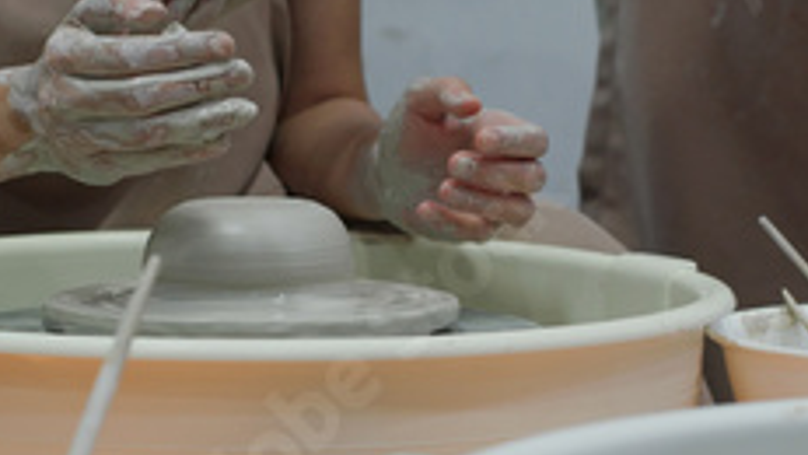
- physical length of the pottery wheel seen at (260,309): 26 cm
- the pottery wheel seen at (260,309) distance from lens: 157 cm
